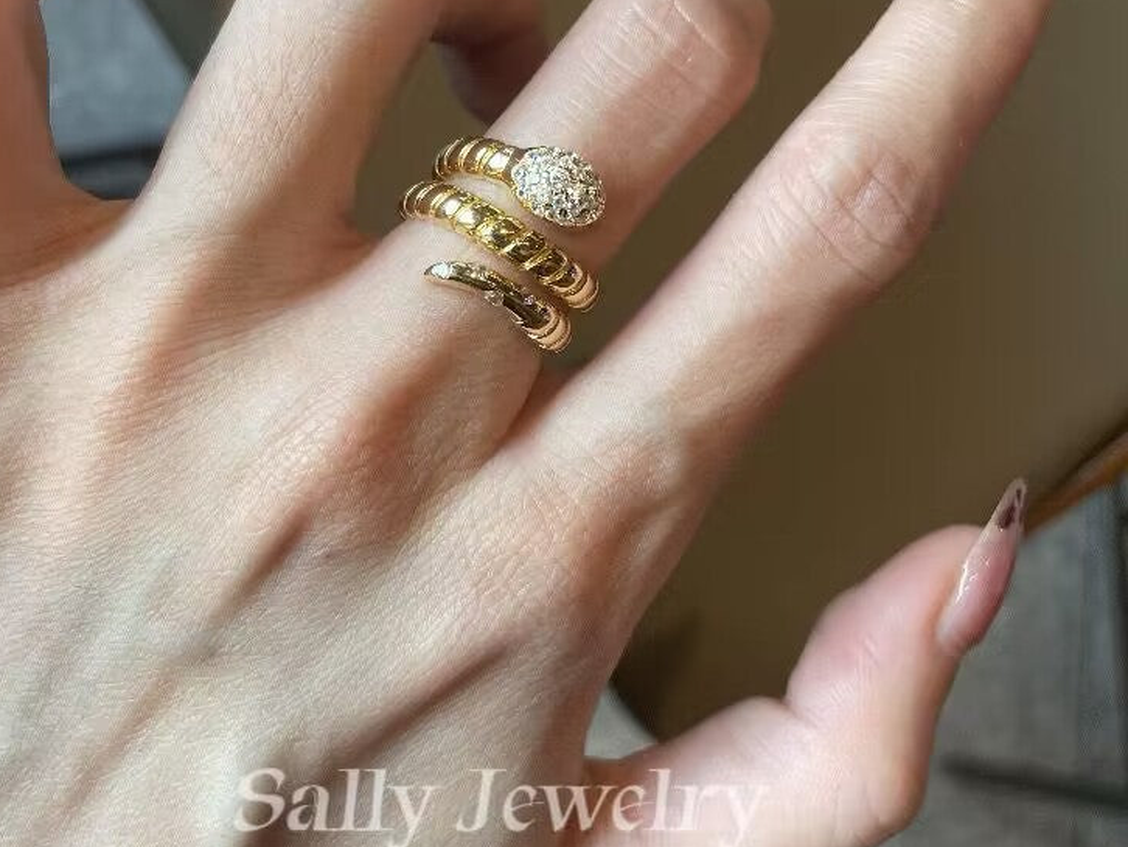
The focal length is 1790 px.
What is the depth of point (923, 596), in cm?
18.7
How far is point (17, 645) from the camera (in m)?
0.182
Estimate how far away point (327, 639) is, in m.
0.180
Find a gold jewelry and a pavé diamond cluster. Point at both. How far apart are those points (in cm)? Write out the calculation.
Gold jewelry: pixel (504, 238), depth ≈ 18.0 cm
Pavé diamond cluster: pixel (558, 187), depth ≈ 17.9 cm
Difference across the image ≈ 0.7 cm
Depth difference = 18.0 − 17.9 = 0.1 cm
Total distance = √(difference across the image² + depth difference²) = √(0.7² + 0.1²) = 0.7 cm
